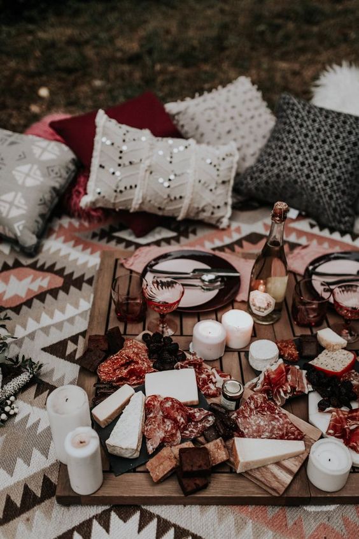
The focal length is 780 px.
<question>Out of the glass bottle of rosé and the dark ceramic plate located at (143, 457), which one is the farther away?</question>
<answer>The glass bottle of rosé</answer>
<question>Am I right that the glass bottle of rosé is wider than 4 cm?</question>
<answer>Yes</answer>
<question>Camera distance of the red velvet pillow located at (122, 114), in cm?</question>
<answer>250 cm</answer>
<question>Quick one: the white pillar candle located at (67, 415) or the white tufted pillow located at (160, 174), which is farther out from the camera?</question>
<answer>The white tufted pillow</answer>
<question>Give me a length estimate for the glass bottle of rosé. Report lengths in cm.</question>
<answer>30 cm</answer>
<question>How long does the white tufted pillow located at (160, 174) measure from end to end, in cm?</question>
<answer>43 cm</answer>
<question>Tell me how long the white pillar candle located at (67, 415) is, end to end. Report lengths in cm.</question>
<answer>16 cm</answer>
